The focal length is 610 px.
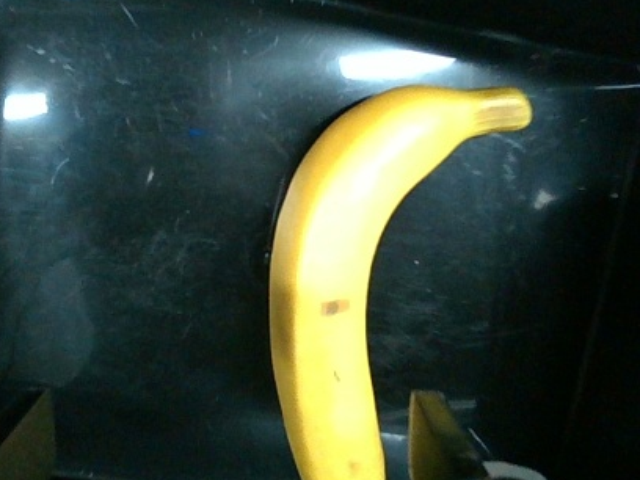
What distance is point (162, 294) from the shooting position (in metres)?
0.255

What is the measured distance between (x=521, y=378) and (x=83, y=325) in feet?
0.643

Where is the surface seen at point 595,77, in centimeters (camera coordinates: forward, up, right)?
(26.7, 7.0, 11.8)

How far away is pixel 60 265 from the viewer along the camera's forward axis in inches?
9.68

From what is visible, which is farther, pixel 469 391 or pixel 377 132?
pixel 469 391

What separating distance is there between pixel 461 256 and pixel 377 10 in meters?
0.111

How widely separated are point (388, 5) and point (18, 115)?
155mm

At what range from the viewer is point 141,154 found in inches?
9.56

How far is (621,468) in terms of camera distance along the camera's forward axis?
26.9 centimetres

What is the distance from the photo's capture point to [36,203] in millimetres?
240

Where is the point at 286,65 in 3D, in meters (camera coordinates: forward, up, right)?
(0.245, 0.072, -0.014)

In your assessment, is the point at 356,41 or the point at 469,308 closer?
the point at 356,41

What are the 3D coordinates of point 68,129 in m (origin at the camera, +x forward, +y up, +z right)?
(0.236, 0.045, -0.102)

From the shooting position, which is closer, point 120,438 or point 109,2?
point 109,2

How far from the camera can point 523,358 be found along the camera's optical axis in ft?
0.943

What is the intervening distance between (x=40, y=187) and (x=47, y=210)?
0.40 inches

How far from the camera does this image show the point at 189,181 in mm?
248

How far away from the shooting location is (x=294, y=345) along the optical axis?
22.8 cm

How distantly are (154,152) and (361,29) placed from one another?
10.0 cm

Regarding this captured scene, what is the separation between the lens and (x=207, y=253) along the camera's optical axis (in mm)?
255

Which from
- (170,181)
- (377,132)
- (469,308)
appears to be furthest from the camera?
(469,308)

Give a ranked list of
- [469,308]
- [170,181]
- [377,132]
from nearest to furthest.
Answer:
[377,132] → [170,181] → [469,308]

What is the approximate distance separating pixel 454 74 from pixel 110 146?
146 millimetres
